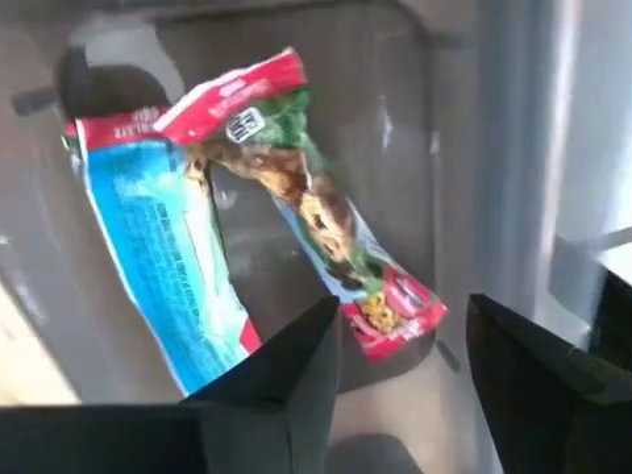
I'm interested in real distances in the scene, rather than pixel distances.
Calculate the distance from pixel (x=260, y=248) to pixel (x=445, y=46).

4.1 inches

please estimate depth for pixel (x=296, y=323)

3.5 inches

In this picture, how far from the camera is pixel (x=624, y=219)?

8.6 inches

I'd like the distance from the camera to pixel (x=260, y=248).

6.8 inches

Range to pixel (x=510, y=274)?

8.3 inches

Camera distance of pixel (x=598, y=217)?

8.4 inches

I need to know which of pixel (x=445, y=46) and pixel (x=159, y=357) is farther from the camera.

pixel (x=159, y=357)

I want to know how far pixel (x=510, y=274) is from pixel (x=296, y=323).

6.3 inches

